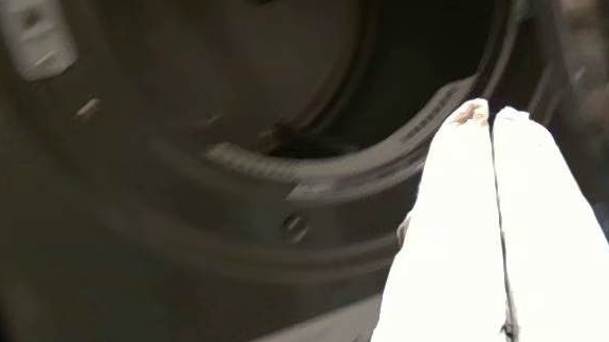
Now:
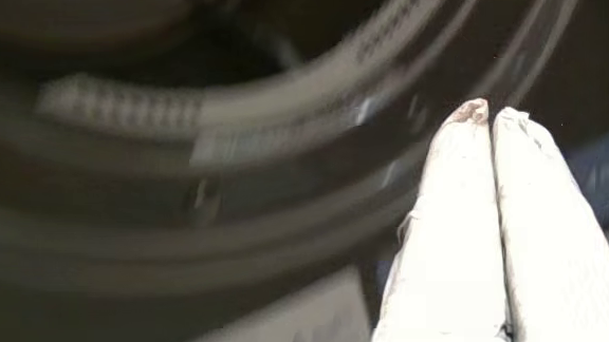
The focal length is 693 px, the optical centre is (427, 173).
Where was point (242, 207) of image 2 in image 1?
[322, 233]
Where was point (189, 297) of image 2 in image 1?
[283, 290]
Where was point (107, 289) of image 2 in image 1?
[230, 276]
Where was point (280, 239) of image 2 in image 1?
[347, 258]
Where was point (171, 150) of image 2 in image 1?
[278, 188]
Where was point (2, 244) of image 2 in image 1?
[170, 236]
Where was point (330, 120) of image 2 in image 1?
[385, 178]
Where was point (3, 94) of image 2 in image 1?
[182, 140]
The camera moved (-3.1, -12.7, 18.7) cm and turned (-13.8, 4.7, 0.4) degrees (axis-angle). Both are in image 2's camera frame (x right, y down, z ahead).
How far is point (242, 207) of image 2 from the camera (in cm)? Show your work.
In image 1: (322, 233)
Lens distortion: small
With the camera's turn undone = (322, 233) rotated by (13.8, -4.7, -0.4) degrees = (261, 66)
Disparity in y = 66 - 207 = -141 px
Pixels from centre = 66 - 173 = -107 px
Depth = (focal length × move down - pixels from centre × move ahead) / disparity = (693 × (-12.7) - (-107) × 18.7) / (-141) = (-8801.1 - (-2000.9)) / (-141) = -6800.2 / (-141) = 48.2 cm
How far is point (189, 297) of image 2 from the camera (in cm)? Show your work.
In image 1: (283, 290)
Lens distortion: small
With the camera's turn undone = (283, 290) rotated by (13.8, -4.7, -0.4) degrees = (225, 124)
Disparity in y = 124 - 297 = -173 px
Pixels from centre = 124 - 173 = -49 px
Depth = (focal length × move down - pixels from centre × move ahead) / disparity = (693 × (-12.7) - (-49) × 18.7) / (-173) = (-8801.1 - (-916.3)) / (-173) = -7884.8 / (-173) = 45.6 cm
